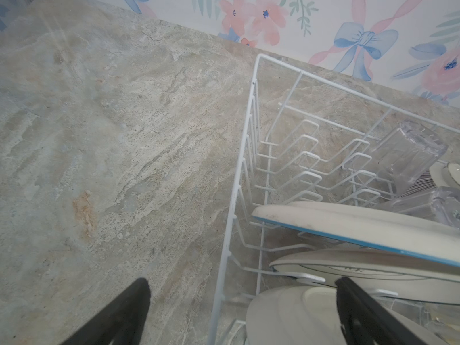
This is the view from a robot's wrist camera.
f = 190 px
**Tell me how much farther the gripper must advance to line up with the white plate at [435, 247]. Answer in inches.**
0.5

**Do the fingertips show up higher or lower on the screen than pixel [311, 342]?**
higher

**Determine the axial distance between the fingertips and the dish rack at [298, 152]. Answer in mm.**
266

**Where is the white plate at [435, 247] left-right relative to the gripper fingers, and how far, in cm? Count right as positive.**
10.1

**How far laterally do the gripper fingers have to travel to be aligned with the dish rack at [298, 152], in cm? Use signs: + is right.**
10.3

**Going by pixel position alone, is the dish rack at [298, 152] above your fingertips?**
yes

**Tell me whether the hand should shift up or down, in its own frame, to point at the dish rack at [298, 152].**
down

